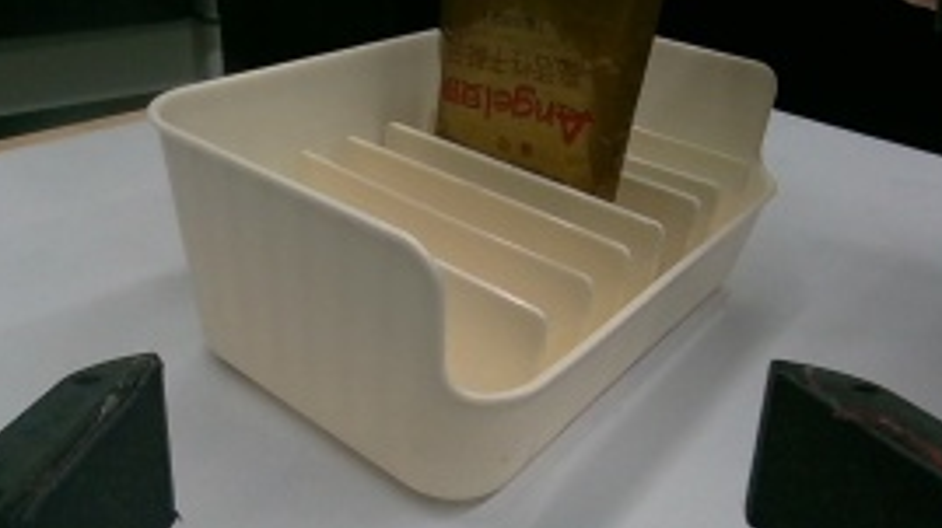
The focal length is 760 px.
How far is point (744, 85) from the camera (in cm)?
31.9
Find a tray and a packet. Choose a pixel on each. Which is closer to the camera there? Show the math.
Tray: pixel (344, 305), depth ≈ 20.8 cm
Packet: pixel (551, 43), depth ≈ 27.9 cm
Compare the depths: 20.8 < 27.9
Closer: tray
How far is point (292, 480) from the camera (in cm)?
23.9
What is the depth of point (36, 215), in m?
0.368
